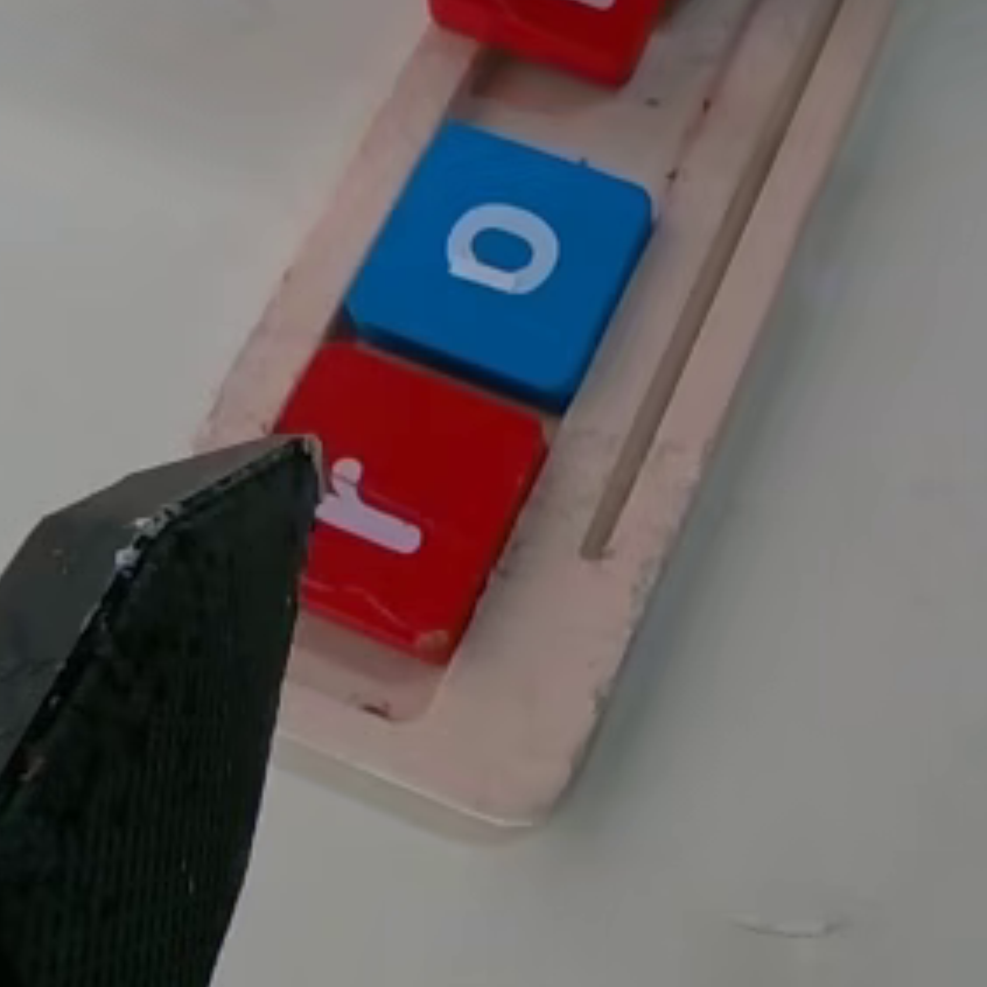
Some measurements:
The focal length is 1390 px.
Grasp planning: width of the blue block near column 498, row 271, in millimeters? 31
